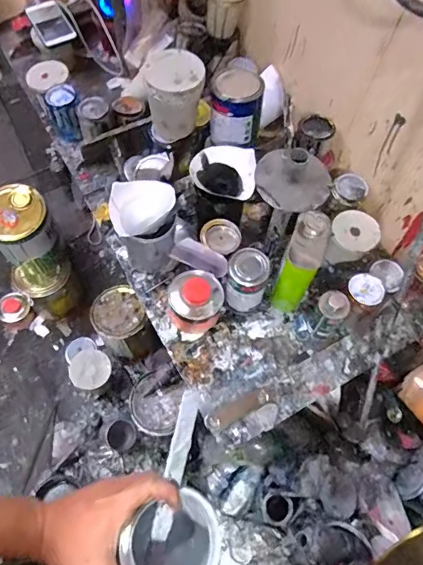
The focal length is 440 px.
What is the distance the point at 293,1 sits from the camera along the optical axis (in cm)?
90.5

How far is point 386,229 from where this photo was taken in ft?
2.965

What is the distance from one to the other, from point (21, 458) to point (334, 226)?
1.060m

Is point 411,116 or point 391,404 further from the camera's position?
point 391,404

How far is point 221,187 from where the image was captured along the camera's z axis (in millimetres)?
858

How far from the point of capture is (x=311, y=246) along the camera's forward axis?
728mm

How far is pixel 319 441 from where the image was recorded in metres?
1.040

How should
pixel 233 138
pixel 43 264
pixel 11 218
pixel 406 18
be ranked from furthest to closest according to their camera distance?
pixel 43 264, pixel 11 218, pixel 233 138, pixel 406 18

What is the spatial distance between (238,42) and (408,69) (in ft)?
1.537

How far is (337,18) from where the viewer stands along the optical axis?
82.3 centimetres

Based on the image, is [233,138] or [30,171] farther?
[30,171]

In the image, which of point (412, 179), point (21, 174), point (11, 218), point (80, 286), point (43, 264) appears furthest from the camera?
point (21, 174)

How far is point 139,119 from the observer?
97.6 cm

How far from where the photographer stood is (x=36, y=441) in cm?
126.7

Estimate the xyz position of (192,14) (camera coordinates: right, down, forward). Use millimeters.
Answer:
(-49, -693, 1142)

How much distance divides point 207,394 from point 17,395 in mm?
793

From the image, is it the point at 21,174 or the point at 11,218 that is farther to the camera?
the point at 21,174

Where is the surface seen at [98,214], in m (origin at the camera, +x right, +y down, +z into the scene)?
(-0.238, -0.143, 0.931)

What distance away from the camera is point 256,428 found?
2.481 ft

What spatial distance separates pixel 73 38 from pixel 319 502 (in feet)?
3.947

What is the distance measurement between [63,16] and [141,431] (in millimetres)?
1053

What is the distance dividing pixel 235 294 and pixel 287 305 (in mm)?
128

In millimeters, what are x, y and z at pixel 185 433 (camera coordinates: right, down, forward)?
(-26, 152, 445)
